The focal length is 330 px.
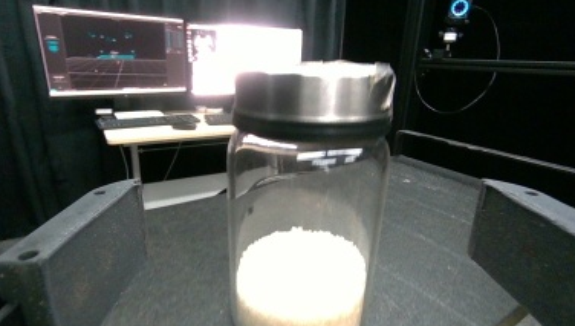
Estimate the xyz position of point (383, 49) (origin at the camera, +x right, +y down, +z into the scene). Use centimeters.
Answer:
(39.4, -46.8, 140.1)

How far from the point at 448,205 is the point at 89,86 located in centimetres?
152.5

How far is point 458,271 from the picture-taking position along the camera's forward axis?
7.45 inches

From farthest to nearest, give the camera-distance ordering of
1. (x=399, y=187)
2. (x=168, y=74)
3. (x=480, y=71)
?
1. (x=168, y=74)
2. (x=480, y=71)
3. (x=399, y=187)

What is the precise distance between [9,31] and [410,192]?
5.782 feet

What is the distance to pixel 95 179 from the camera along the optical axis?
5.399 ft

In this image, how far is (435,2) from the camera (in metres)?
1.262

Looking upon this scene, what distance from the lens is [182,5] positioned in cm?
165.0

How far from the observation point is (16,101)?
1.428m

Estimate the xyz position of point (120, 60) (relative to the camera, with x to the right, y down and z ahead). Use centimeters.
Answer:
(-73.0, -44.6, 142.3)

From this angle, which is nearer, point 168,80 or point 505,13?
point 505,13

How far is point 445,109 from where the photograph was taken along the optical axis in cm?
131.4

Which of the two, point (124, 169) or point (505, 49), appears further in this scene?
point (124, 169)

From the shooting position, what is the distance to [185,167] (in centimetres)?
174.9

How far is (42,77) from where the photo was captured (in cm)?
142.2

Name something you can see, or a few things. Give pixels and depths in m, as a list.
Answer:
- keyboard [149,121]: 1.385 m

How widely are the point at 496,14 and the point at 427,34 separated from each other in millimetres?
219

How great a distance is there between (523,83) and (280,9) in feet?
4.238
